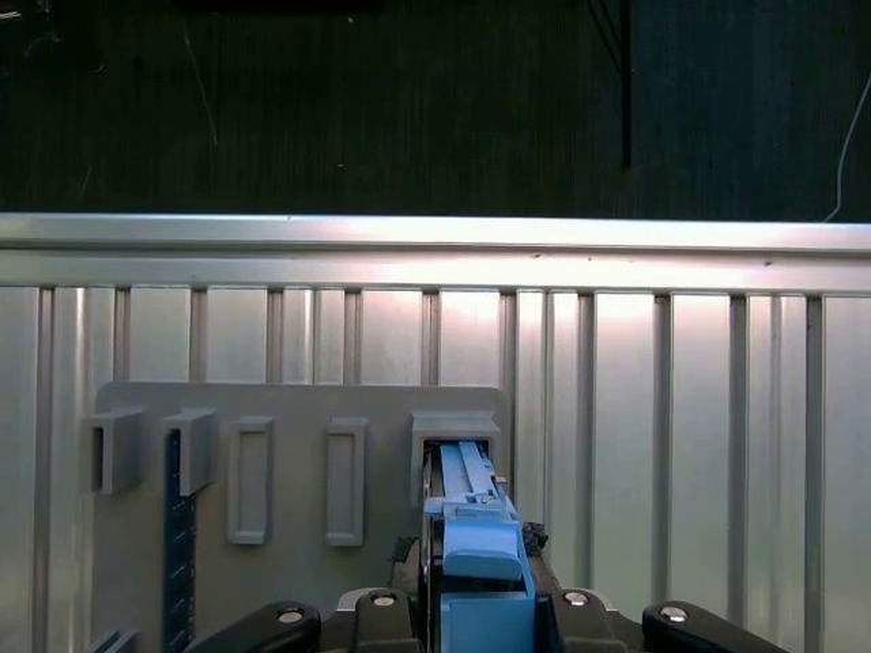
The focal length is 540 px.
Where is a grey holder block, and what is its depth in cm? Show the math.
Pixel: (346, 431)
Endpoints: (345, 546), (347, 418)
Size in pixels = √((347 - 345)² + (546 - 418)²) = 128 px
Actual size ≈ 6.1 cm
Distance from the camera = focal length · actual size / size in pixels = 540 · 6.1 / 128 = 25.7 cm
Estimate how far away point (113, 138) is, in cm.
108.8
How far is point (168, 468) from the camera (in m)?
0.239
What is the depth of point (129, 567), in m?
0.264
